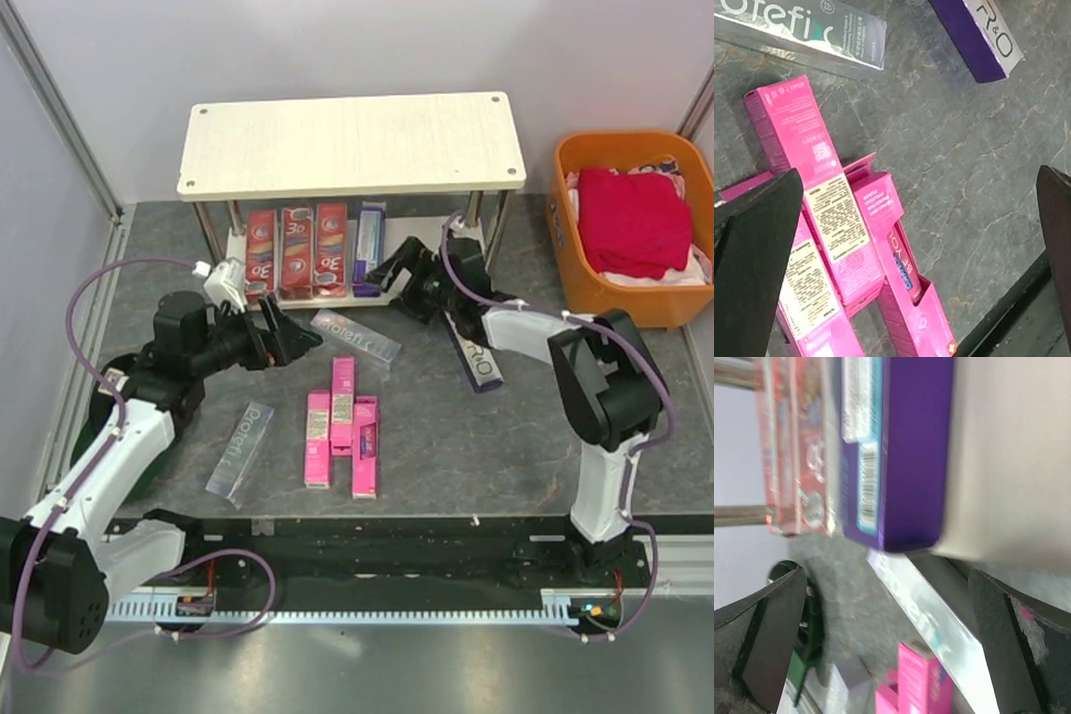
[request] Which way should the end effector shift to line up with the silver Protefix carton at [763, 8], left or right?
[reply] left
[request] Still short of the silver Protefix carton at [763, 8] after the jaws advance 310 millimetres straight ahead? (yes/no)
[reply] no
